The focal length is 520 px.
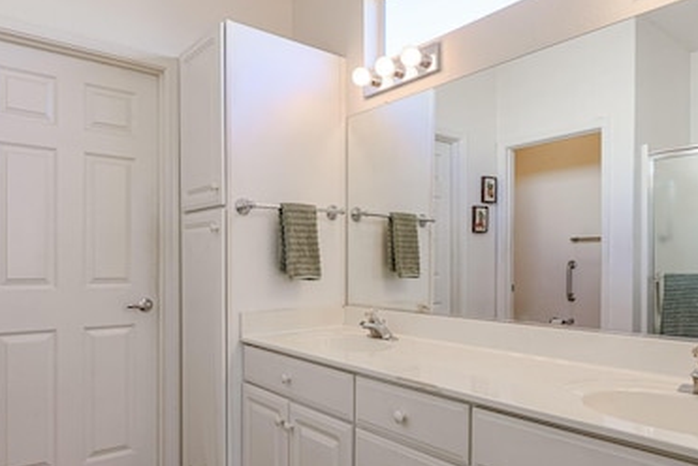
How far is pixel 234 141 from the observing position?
2.17 meters

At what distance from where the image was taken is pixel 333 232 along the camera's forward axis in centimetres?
245

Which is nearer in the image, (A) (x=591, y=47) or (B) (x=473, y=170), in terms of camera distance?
(A) (x=591, y=47)

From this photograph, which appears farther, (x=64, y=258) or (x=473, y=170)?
(x=64, y=258)

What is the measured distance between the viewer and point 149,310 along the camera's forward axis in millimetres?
2472

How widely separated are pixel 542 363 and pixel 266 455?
1071 mm

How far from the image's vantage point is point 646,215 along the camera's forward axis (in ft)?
4.76

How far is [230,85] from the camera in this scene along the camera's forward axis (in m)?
2.18

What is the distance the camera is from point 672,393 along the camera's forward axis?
3.84ft

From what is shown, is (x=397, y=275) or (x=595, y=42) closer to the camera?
(x=595, y=42)

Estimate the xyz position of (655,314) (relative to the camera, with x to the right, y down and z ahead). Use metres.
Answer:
(0.85, 0.23, 1.39)

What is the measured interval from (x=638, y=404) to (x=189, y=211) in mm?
1936

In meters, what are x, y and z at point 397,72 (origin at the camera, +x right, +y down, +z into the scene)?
(0.21, -0.67, 2.23)

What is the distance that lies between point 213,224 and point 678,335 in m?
1.71

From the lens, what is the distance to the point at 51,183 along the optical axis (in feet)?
7.48

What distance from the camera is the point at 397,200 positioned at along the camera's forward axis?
227 centimetres

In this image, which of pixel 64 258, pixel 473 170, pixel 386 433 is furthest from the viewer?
pixel 64 258

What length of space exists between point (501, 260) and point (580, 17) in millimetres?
810

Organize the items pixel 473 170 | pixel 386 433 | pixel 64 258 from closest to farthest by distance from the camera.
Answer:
pixel 386 433
pixel 473 170
pixel 64 258

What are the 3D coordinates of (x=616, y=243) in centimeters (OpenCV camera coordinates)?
(79, 3, 151)

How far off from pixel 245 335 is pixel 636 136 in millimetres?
1581

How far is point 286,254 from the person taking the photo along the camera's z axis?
221 centimetres

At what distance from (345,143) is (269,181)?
1.57 ft
